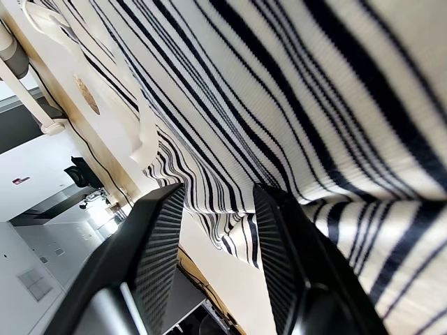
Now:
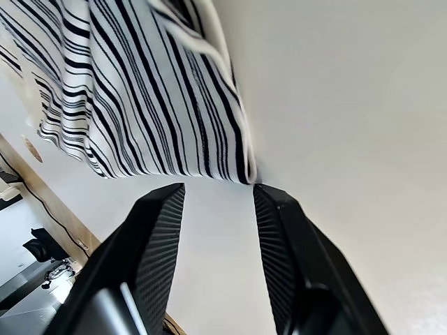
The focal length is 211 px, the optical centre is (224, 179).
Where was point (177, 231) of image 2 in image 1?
on the gripper
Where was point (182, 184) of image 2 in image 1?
on the gripper
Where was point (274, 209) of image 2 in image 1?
on the gripper
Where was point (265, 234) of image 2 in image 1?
on the gripper
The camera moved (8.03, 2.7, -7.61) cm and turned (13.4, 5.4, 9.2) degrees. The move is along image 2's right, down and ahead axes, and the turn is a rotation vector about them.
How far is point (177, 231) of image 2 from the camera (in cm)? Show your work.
Match in image 1: it moves with the camera, so can't triangulate
Depth by eye: about 8.5 cm
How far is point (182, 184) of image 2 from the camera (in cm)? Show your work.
Match in image 1: it moves with the camera, so can't triangulate
Depth by eye: about 8.9 cm
